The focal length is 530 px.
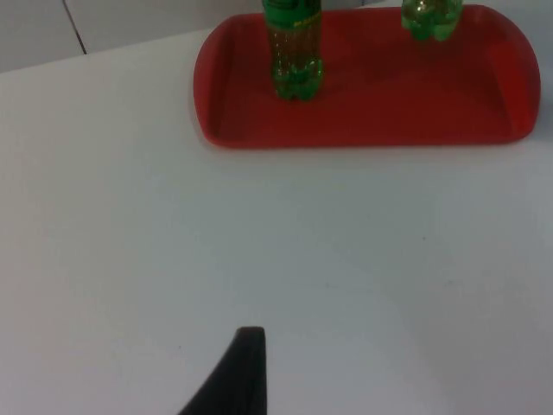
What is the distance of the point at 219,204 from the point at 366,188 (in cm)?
14.8

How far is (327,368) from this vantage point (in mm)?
411

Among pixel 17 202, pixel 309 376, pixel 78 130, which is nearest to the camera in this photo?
pixel 309 376

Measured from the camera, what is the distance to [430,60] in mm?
642

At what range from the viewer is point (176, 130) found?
1.983 ft

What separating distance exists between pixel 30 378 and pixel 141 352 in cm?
8.8

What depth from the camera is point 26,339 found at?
1.472ft

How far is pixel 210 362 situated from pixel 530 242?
0.966ft

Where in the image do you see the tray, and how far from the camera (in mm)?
(363,121), 583 mm

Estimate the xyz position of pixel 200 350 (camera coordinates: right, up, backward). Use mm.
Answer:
(-64, -108, -429)

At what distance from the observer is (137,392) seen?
412mm

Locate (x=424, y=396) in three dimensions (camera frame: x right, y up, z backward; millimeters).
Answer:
(106, -132, -392)

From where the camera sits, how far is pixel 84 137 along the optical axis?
0.608 m

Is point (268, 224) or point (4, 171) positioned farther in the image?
point (4, 171)

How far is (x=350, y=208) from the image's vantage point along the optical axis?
1.675ft

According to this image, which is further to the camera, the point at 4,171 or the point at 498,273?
the point at 4,171

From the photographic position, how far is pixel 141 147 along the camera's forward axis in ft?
1.938

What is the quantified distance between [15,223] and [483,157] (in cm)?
47.3
